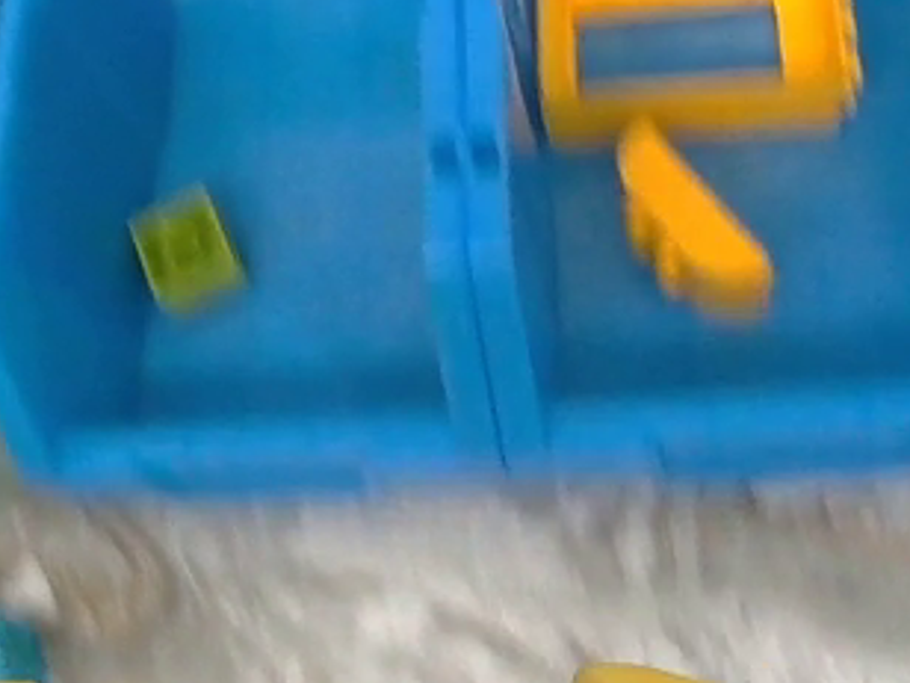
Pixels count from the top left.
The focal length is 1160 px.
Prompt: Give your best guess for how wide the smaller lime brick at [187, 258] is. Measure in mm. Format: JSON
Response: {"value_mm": 33}

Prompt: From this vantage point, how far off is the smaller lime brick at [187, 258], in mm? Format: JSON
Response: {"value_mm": 416}

